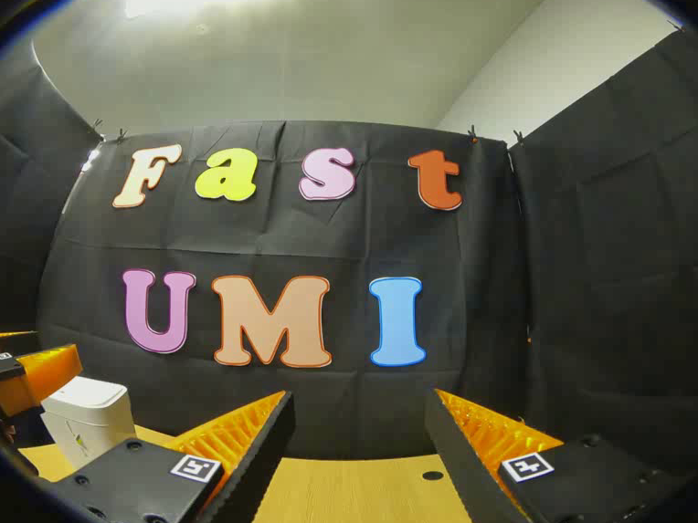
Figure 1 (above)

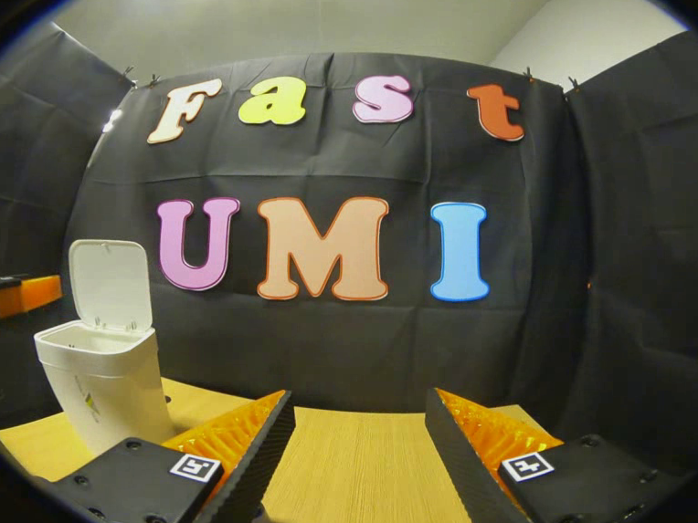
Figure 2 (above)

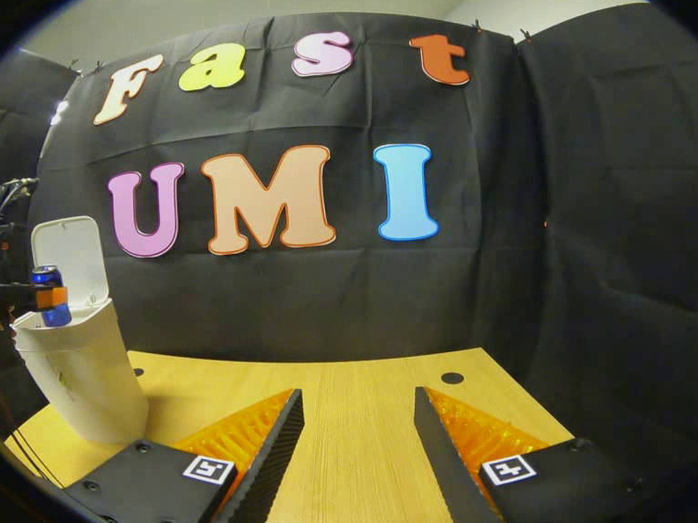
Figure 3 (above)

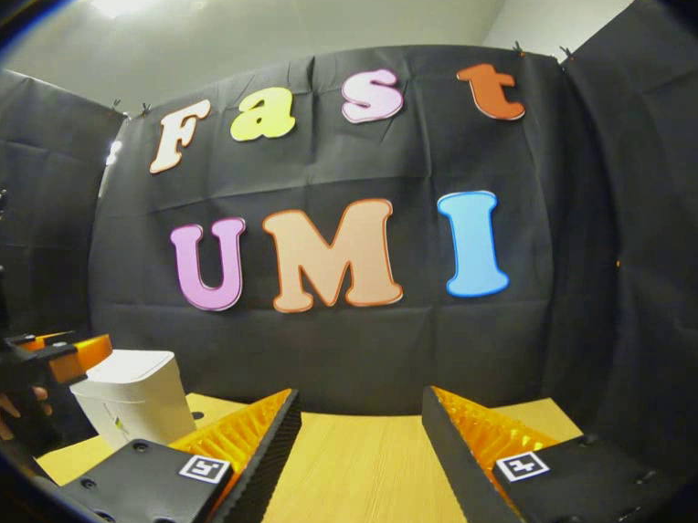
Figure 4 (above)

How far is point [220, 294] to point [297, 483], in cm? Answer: 60.7 cm.
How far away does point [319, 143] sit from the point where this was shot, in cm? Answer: 83.8 cm.
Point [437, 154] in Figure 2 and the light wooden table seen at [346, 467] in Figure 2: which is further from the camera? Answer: Point [437, 154] in Figure 2.
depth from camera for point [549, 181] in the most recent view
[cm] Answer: 68.1 cm.
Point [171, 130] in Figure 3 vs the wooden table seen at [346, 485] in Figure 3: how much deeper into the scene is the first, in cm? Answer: 39.6 cm.
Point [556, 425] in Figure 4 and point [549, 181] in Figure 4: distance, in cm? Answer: 73.7 cm.
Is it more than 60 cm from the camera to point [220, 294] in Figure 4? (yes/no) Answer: Yes.
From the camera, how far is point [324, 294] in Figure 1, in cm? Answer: 85.9 cm.
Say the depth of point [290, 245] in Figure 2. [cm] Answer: 78.8 cm.
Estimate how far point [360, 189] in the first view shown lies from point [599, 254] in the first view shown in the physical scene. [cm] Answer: 83.0 cm.
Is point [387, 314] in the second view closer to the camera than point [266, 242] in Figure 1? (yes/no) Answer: Yes.
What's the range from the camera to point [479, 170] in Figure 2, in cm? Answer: 79.9 cm.
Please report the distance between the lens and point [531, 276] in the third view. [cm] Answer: 84.1 cm.
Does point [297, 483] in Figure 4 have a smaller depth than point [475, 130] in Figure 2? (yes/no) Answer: Yes.
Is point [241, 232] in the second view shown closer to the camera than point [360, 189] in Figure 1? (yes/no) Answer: Yes.
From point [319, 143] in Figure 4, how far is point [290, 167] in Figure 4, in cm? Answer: 11.8 cm.
